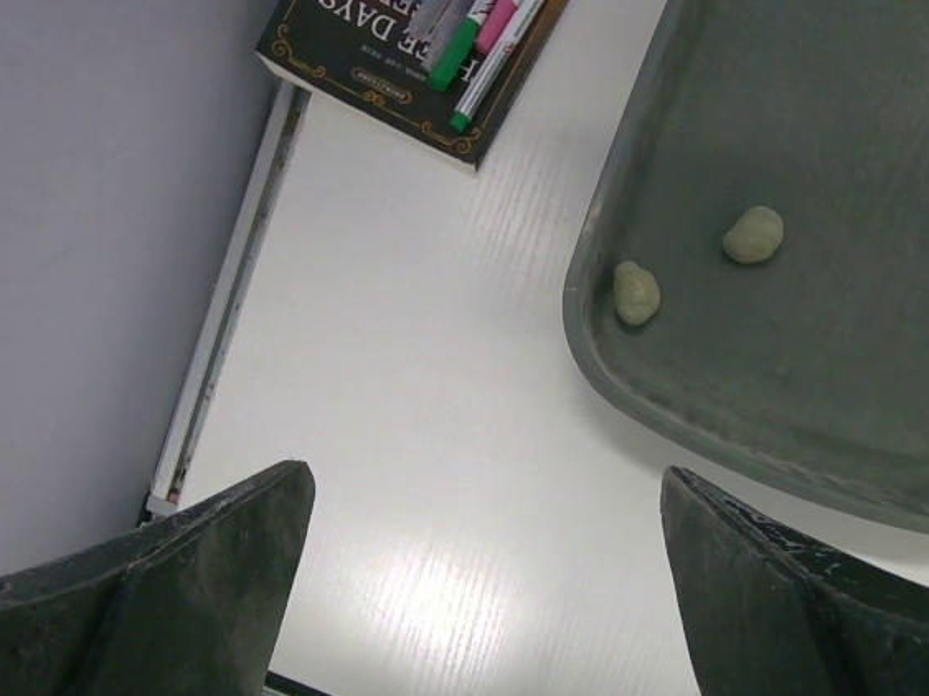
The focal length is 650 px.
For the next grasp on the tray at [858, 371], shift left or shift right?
right
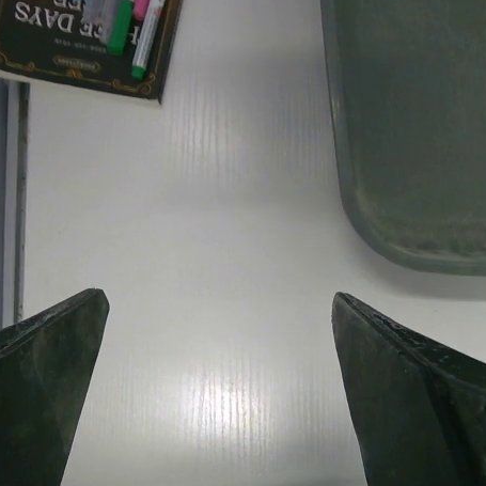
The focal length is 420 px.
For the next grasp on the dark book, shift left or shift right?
left
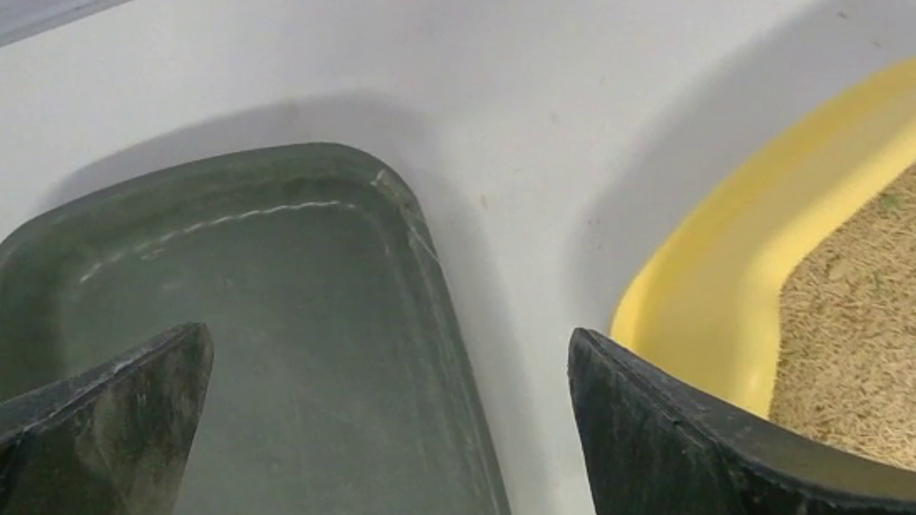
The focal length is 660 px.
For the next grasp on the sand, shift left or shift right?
right
